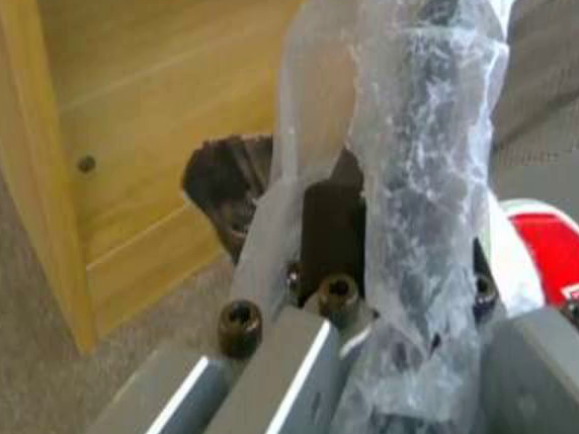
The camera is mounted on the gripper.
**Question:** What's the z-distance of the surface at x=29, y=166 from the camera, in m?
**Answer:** 0.319 m.

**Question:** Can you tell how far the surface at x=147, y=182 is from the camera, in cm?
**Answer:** 42.0 cm.

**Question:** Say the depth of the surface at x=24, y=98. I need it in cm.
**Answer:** 26.9 cm.

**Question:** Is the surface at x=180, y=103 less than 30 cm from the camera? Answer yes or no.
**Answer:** No.

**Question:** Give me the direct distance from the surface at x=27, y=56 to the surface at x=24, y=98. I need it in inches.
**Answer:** 0.9 in.

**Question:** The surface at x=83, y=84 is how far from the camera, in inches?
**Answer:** 18.3 in.

